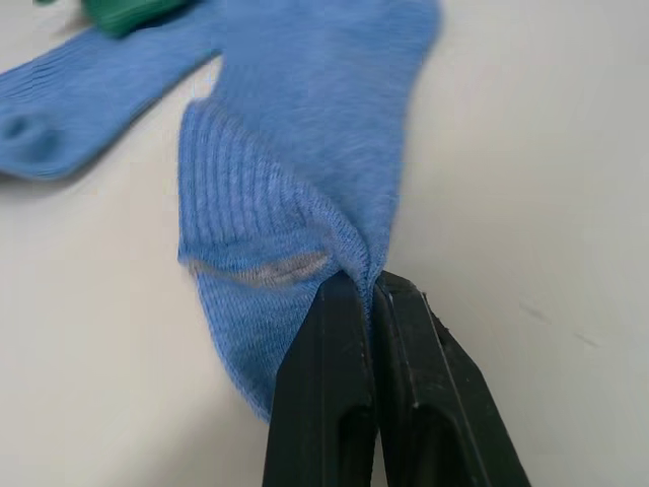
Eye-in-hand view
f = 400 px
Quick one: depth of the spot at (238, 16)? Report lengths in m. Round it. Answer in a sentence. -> From the viewpoint of this photo, the spot at (238, 16) is 0.17 m away.
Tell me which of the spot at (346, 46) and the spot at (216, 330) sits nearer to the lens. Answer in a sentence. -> In the depth comparison of the spot at (346, 46) and the spot at (216, 330), the closer one is the spot at (216, 330).
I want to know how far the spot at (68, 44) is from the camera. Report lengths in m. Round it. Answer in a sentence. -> The distance from the camera to the spot at (68, 44) is 0.19 m.
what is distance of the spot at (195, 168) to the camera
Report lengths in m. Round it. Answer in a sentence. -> The camera sees the spot at (195, 168) at a depth of 0.12 m.
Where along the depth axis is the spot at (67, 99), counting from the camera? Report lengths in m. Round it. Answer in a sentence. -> From the lens, the spot at (67, 99) is about 0.16 m away.
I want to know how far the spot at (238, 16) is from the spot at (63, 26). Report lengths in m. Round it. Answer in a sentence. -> A straight line from the spot at (238, 16) to the spot at (63, 26) would be 0.14 m long.
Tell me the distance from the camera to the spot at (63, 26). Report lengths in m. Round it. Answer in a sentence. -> The z-distance from the camera to the spot at (63, 26) is 0.24 m.
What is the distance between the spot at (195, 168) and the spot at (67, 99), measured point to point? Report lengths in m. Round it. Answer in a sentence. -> The straight-line distance between the spot at (195, 168) and the spot at (67, 99) is 0.09 m.
